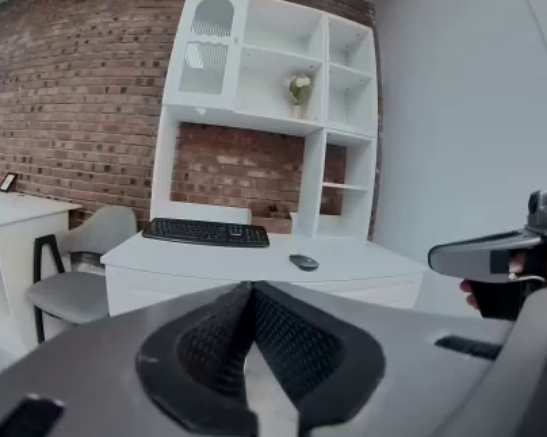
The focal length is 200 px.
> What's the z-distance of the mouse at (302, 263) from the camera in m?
Approximately 0.579 meters.
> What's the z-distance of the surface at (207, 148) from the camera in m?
Approximately 1.025 meters.
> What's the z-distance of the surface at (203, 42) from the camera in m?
Approximately 0.631 meters.
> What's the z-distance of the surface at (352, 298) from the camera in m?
Approximately 0.583 meters.
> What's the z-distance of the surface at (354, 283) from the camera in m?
Approximately 0.573 meters.
